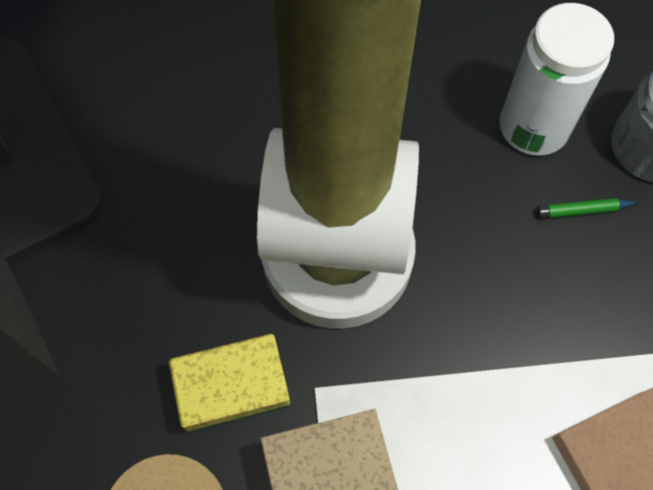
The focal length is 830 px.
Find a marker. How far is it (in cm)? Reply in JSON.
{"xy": [582, 207], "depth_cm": 72.1}
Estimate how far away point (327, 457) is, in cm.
61.4
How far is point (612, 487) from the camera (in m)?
0.62
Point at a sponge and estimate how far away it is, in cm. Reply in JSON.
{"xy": [228, 383], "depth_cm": 64.5}
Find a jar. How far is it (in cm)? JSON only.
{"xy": [556, 77], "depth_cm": 64.3}
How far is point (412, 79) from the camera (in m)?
0.79
